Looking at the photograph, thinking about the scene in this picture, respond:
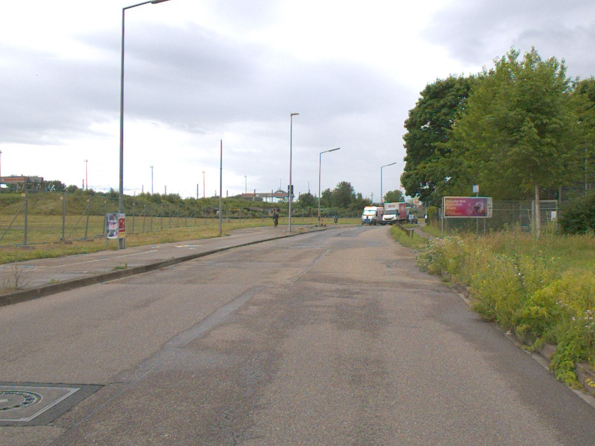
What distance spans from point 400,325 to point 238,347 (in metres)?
2.72

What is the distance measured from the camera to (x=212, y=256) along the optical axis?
24.0 meters

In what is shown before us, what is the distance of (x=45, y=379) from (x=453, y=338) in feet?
15.3

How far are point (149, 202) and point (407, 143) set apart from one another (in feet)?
98.4

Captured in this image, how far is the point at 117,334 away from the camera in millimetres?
8826

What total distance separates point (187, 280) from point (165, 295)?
2791mm

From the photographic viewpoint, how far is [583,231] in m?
25.4

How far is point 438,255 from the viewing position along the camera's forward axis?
19.0 metres

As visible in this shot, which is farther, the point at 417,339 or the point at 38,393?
the point at 417,339

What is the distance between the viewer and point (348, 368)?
282 inches

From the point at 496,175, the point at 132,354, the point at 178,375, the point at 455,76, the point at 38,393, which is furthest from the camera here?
the point at 455,76

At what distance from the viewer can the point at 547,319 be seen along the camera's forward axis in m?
8.38

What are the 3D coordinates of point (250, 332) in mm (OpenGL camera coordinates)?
(-582, -1295, -9021)

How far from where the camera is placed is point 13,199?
79.7ft

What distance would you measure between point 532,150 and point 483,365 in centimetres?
2094

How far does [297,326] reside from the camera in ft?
31.0

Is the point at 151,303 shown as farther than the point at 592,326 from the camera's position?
Yes

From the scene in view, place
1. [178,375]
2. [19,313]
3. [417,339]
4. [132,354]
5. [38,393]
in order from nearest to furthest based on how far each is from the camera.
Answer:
[38,393] → [178,375] → [132,354] → [417,339] → [19,313]

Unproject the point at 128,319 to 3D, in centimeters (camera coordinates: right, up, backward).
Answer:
(-230, -126, -998)

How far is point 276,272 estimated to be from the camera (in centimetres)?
1753

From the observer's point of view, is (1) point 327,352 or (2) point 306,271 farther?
(2) point 306,271

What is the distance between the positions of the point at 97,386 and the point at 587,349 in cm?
458

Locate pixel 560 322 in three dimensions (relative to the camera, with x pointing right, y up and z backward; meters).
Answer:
(2.97, -1.08, -8.05)
